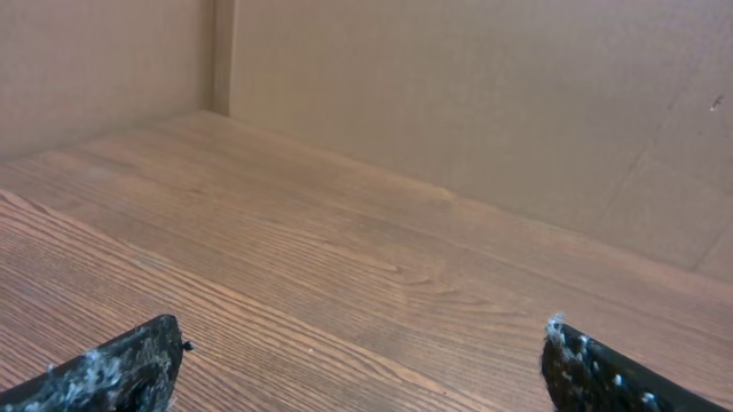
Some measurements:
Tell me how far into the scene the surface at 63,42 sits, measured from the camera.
That's 466 millimetres.
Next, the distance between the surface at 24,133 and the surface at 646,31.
I get 787 millimetres.
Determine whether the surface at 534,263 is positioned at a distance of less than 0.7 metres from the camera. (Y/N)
Y
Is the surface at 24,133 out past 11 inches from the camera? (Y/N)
Y
